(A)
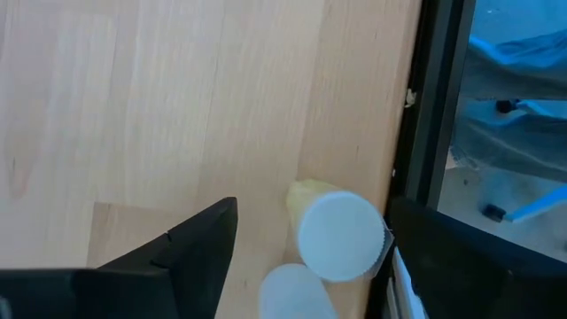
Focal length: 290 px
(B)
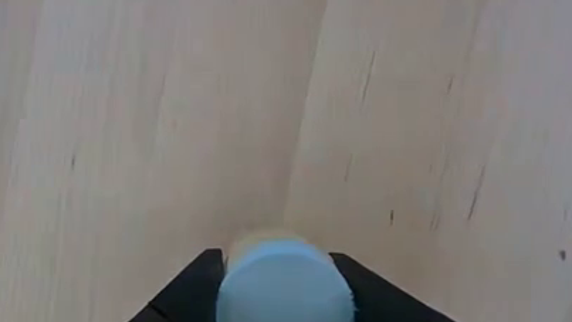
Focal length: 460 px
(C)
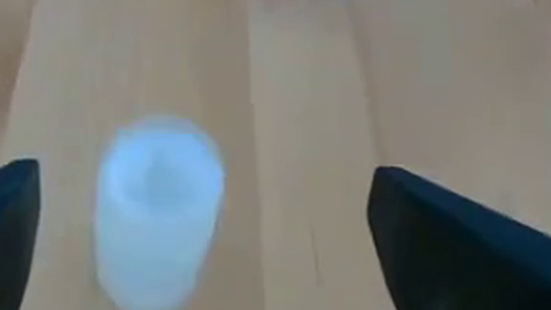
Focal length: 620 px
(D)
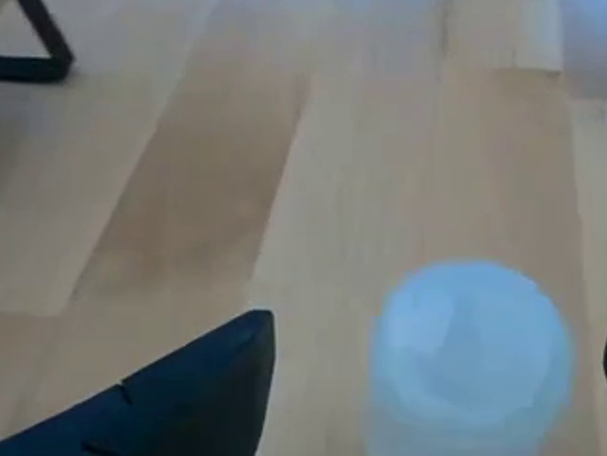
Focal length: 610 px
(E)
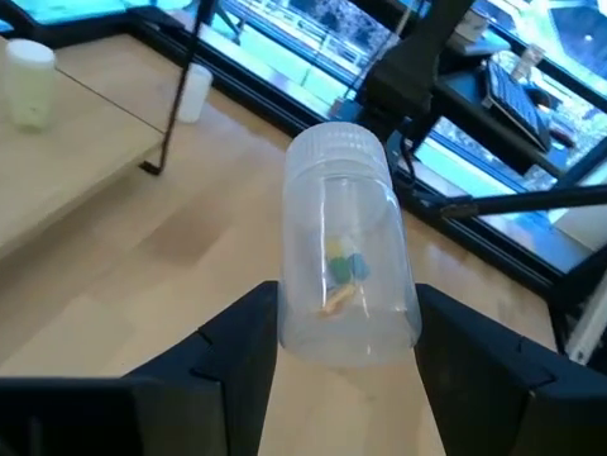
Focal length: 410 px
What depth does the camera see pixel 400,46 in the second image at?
~15 cm

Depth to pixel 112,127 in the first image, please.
~14 cm

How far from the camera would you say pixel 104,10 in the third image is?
~26 cm

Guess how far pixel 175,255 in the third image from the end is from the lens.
~17 cm

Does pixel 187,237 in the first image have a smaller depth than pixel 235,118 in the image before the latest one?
yes

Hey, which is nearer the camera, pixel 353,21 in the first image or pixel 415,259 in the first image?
pixel 415,259 in the first image

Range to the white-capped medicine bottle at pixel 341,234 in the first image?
~8 cm

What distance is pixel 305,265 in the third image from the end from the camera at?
~22 cm

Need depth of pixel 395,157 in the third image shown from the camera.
~25 cm

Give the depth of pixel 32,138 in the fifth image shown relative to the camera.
~31 cm

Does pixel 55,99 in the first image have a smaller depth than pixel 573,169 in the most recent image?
yes

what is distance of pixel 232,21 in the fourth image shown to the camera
~25 cm

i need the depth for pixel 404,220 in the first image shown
~9 cm

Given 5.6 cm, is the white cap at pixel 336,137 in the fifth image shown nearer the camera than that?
no

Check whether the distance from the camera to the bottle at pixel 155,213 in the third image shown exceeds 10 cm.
yes

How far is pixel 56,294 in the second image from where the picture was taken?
~15 cm

